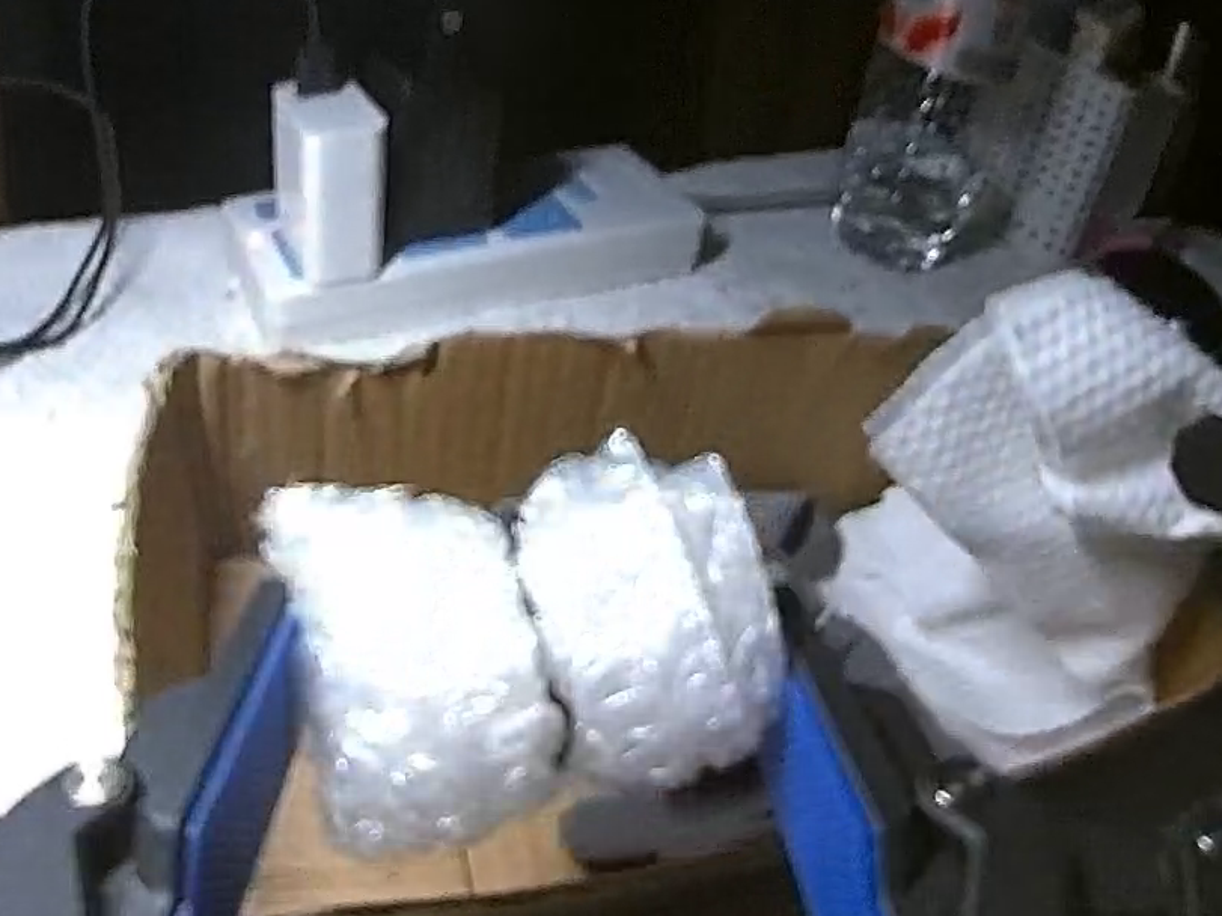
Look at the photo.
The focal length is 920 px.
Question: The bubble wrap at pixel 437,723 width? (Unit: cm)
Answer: 2.7cm.

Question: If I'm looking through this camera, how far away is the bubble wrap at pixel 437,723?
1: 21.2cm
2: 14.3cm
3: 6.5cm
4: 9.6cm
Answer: 4

